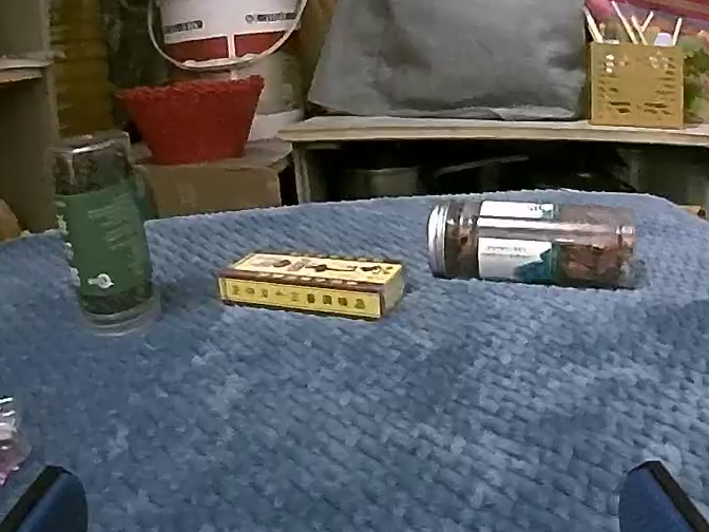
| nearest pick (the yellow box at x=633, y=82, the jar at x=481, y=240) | the jar |
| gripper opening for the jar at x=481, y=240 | 57mm |
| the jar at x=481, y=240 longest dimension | 150mm |
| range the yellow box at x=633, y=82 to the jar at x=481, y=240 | 648mm |
